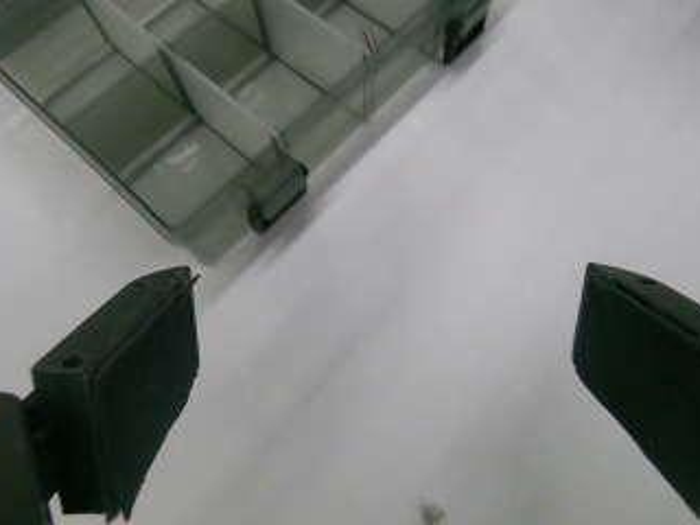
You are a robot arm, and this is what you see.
From the lens, the spot at (572, 160) is about 205 mm away.
The spot at (141, 451) lies at roughly 74 mm from the camera.
The spot at (537, 243) sits 193 mm from the camera.
Of the spot at (5, 132) and the spot at (300, 351), the one nearer the lens is the spot at (300, 351).
The estimated distance from the spot at (392, 329) to the spot at (285, 285) is 45 mm.
From the viewpoint of this photo, the spot at (285, 285) is 188 mm away.
